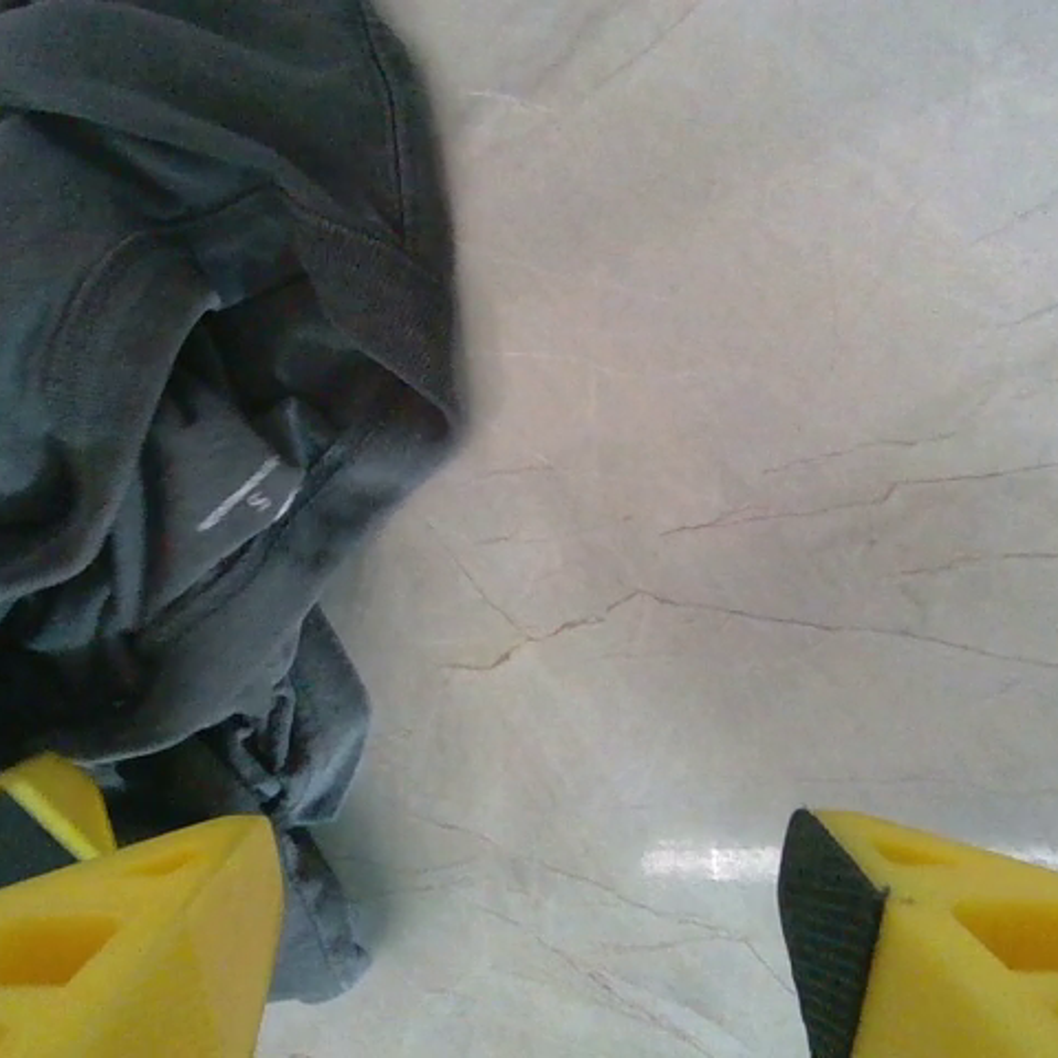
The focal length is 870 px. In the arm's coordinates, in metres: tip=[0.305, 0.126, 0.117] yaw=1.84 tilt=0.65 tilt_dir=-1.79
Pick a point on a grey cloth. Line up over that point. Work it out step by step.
Grey cloth: at (137, 325)
Going straight down, the gripper lands at: (816, 623)
Gap right in the image ≈ -0.144 m
Gap up in the image ≈ 0.066 m
Image right, in the arm's axes = (cos(yaw), sin(yaw)) = (cos(1.84), sin(1.84)) = (-0.266, 0.964)
Image up, in the arm's axes = (-sin(yaw), cos(yaw)) = (-0.964, -0.266)
Move = gap right × image right + gap up × image up = -0.144 × (-0.266, 0.964) + 0.066 × (-0.964, -0.266) = (-0.025, -0.156) m
New position = tip + move = (0.305, 0.126) + (-0.025, -0.156) = (0.280, -0.030) m
Distance to move = √((-0.025)² + (-0.156)²) = 0.158 m
Lined up before the move (within 0.02 m)? 0.158 ≥ 0.02, so no
